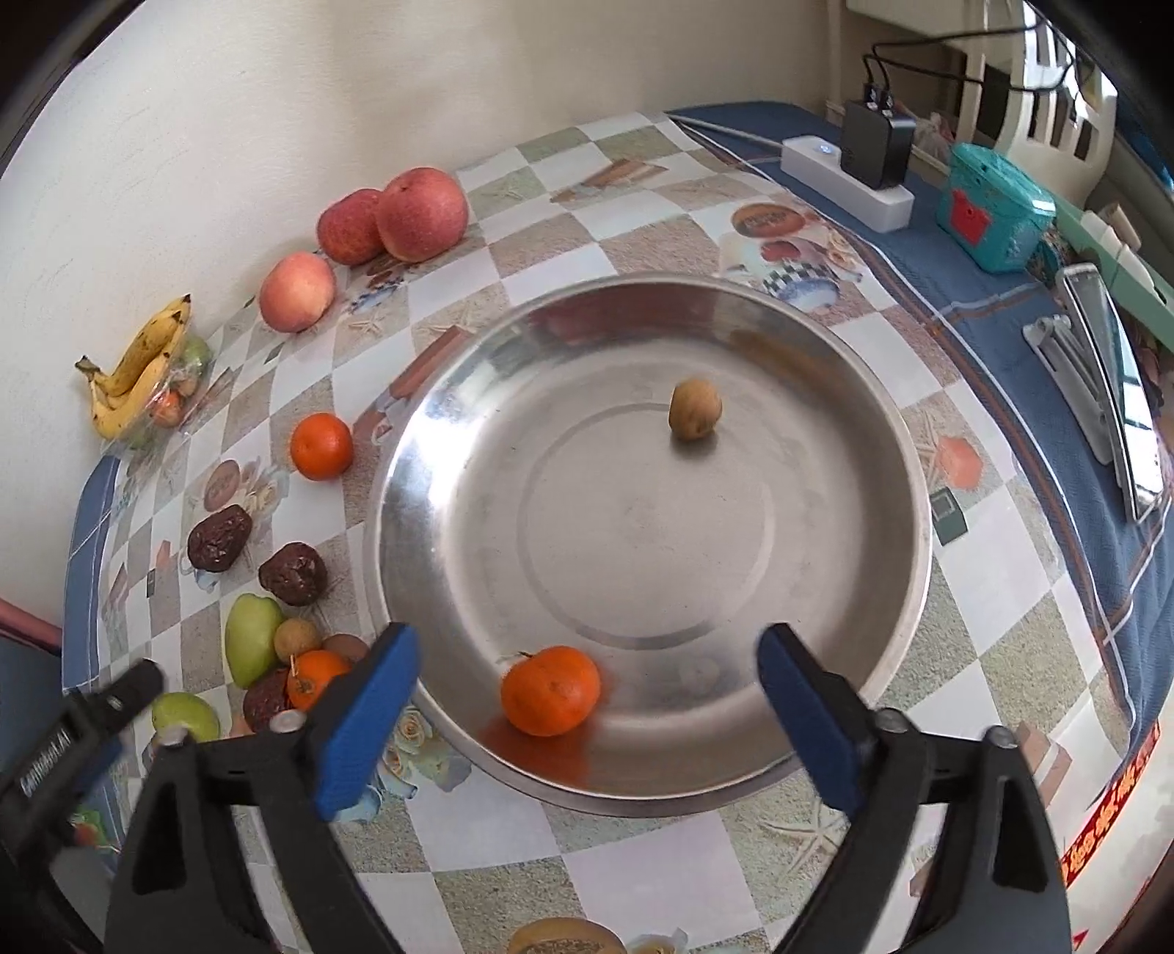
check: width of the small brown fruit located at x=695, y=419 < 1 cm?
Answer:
no
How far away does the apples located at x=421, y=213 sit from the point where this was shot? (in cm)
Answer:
26.4 cm
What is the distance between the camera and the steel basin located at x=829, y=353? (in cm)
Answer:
17.1 cm
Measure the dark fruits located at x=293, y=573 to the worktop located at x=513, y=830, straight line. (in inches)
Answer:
6.3 in
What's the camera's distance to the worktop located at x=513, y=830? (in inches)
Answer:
6.0 in
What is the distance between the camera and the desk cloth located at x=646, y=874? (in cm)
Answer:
13.3 cm
